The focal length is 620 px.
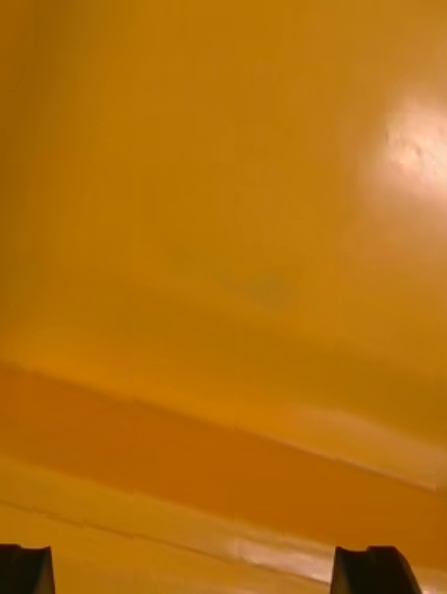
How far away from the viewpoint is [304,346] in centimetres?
27.5

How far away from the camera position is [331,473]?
281 millimetres

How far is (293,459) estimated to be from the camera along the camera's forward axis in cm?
27.8

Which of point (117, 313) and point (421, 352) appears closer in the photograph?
point (117, 313)

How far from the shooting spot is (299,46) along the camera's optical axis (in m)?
0.243

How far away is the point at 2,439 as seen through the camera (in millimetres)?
210

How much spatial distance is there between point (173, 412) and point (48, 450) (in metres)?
0.070

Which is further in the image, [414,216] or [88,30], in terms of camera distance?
[414,216]

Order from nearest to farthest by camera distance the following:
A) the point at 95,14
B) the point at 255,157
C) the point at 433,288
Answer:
1. the point at 95,14
2. the point at 255,157
3. the point at 433,288

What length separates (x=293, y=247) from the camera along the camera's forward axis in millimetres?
263

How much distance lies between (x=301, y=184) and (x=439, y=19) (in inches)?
3.41

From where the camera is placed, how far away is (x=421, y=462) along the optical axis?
299 mm

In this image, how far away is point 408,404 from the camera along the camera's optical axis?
0.290 metres

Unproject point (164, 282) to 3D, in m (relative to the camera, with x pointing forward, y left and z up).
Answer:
(0.258, 0.025, 0.006)

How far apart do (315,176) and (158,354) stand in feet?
0.327

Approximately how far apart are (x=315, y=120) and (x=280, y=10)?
0.148ft

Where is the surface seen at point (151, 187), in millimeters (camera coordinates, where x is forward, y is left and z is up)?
(248, 29, 44)

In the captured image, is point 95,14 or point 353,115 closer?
point 95,14

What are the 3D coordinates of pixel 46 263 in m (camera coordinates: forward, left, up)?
(0.249, 0.072, 0.014)

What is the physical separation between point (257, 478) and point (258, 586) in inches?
1.59

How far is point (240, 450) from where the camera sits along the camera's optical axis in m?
0.269

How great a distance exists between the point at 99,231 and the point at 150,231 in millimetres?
20

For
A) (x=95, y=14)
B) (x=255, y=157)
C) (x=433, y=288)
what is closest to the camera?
(x=95, y=14)
